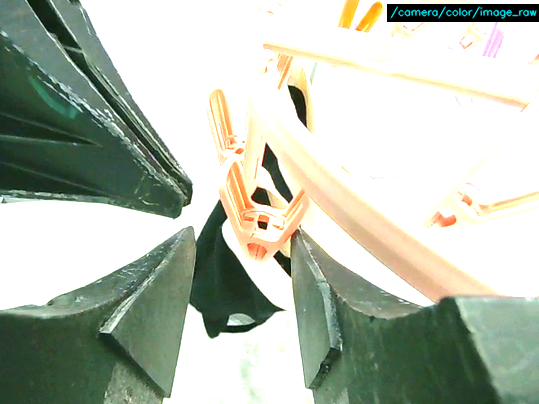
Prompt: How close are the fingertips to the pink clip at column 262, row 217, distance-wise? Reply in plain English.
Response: The distance separating the pink clip at column 262, row 217 from the fingertips is 12 mm.

